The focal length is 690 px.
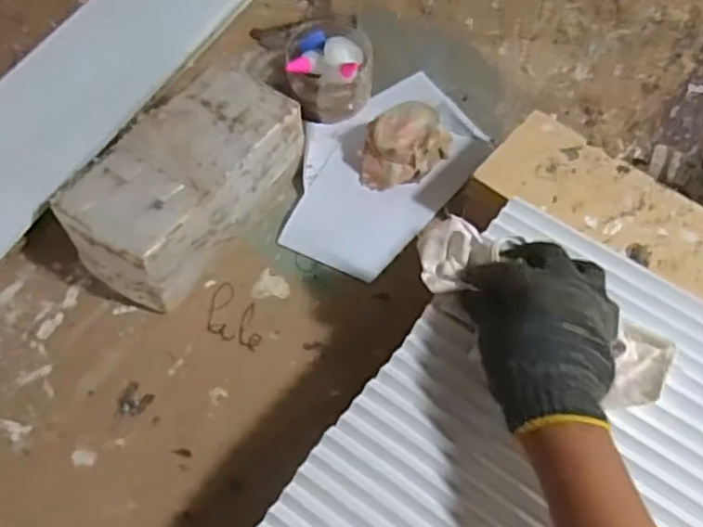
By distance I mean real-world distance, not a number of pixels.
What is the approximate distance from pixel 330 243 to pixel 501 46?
329mm

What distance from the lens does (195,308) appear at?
641 mm

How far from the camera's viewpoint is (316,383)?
611mm

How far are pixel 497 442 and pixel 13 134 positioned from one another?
1.863ft

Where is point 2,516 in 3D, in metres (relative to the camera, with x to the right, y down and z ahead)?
(-0.276, 0.200, 0.544)

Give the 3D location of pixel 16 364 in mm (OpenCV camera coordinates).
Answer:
(-298, 90, 613)

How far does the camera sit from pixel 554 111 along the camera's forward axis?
2.513 feet

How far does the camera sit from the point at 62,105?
73.5cm

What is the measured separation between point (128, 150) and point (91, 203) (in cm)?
5.8

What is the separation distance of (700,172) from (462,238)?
11.81 inches

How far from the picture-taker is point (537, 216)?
581mm

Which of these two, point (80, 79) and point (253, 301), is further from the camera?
point (80, 79)

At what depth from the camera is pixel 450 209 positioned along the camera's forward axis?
2.308 ft

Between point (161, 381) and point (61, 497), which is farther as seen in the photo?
point (161, 381)

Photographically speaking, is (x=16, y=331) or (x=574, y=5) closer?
(x=16, y=331)

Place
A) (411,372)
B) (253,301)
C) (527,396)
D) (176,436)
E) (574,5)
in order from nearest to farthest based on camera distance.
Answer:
(527,396) → (411,372) → (176,436) → (253,301) → (574,5)

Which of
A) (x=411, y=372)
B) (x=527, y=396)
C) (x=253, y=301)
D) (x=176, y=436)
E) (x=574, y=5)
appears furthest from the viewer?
(x=574, y=5)

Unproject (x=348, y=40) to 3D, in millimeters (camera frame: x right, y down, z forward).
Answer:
(-3, -243, 748)

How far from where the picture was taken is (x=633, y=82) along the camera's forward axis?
775 mm

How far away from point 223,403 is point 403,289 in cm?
19.9

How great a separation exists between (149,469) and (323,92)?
0.412 metres

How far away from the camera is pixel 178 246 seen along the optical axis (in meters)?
0.589

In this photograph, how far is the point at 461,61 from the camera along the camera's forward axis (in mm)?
799
